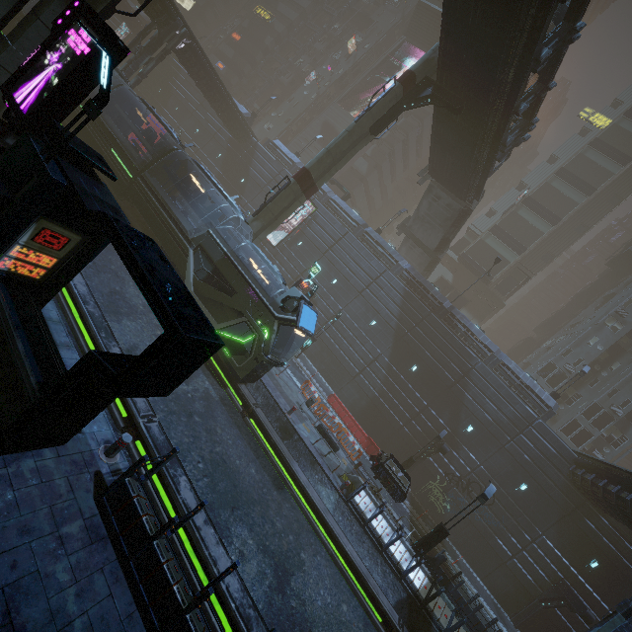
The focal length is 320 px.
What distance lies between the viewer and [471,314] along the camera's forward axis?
46.8m

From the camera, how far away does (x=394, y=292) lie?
30.9 metres

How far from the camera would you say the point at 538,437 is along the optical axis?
25.3m

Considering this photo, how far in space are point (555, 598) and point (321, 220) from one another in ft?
120

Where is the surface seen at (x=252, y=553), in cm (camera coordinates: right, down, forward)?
(-191, 713, 948)

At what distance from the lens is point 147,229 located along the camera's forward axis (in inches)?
847

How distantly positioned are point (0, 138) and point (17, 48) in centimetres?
385

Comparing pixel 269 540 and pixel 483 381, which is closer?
pixel 269 540

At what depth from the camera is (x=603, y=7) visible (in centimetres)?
5656

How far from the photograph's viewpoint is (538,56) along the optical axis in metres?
16.0

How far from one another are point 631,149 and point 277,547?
6310 cm

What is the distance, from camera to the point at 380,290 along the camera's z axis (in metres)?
31.3

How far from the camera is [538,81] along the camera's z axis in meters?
18.9

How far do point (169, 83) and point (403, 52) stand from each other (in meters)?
38.4

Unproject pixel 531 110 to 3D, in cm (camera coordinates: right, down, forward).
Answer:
(1407, -1343, 2061)

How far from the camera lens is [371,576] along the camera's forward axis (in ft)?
41.3

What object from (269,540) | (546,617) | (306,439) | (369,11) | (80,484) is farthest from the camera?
(369,11)

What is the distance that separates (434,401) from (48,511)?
27.7 meters

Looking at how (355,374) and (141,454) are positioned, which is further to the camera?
(355,374)

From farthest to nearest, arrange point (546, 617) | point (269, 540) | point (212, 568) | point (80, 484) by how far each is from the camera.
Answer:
point (546, 617) > point (269, 540) > point (212, 568) > point (80, 484)

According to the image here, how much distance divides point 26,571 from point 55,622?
2.63 ft

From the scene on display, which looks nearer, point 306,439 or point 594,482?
point 306,439

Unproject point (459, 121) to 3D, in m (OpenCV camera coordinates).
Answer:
(9.75, -13.16, 21.44)
